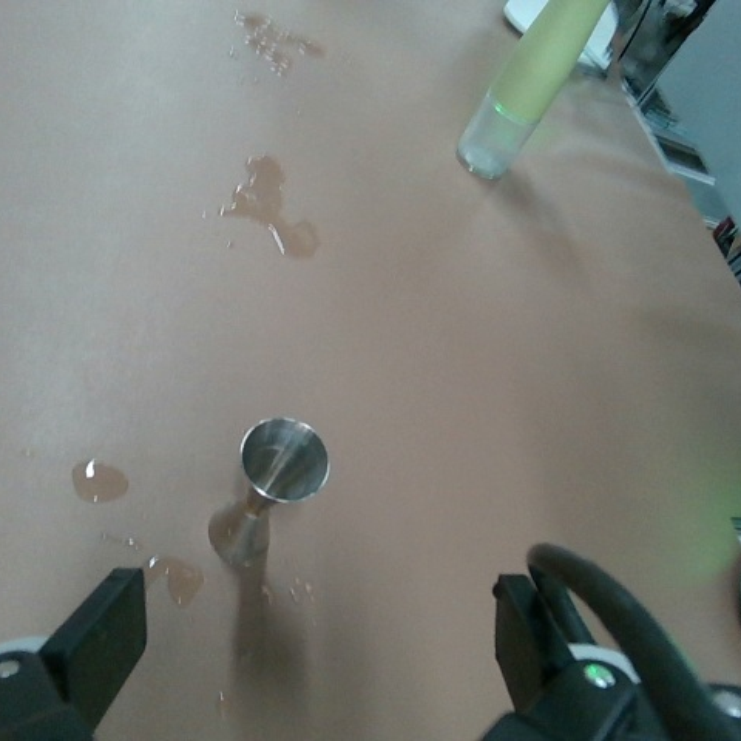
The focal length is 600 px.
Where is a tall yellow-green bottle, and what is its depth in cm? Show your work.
Pixel: (527, 85)
Edge pixels: (505, 64), (555, 95)
Apparent size = sqrt((555 - 505)^2 + (95 - 64)^2) = 59 px
Actual size ≈ 6.7 cm
Distance = focal length * actual size / apparent size = 600 * 6.7 / 59 = 68.1 cm
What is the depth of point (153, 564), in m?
0.37
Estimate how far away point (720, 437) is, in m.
0.64
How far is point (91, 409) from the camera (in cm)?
41.0
